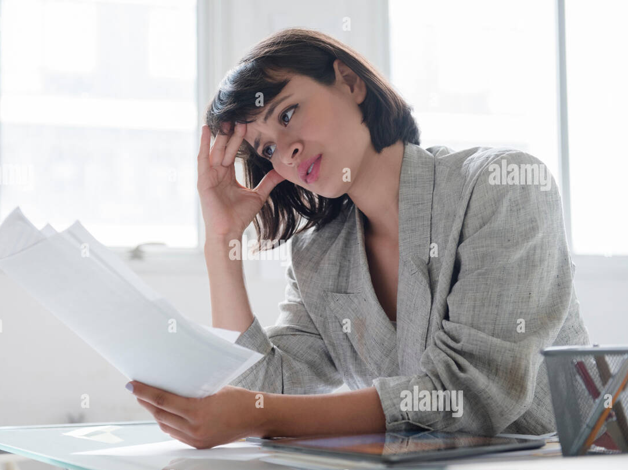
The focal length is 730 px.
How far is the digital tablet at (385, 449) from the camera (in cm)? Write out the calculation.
Edges: (270, 449), (545, 438)
True size ≈ 24.2 cm
Size in pixels = √((545 − 270)² + (449 − 438)²) = 275 px
Distance from the camera = focal length × true size ÷ size in pixels = 730 × 24.2 ÷ 275 = 64.2 cm
